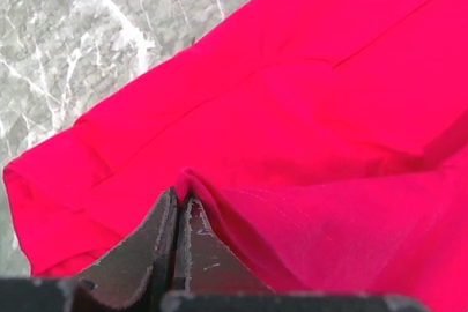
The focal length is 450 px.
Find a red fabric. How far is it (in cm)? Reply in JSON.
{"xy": [368, 127], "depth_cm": 32.0}
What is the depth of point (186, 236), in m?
0.105
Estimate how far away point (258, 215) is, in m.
0.213
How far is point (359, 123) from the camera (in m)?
0.320
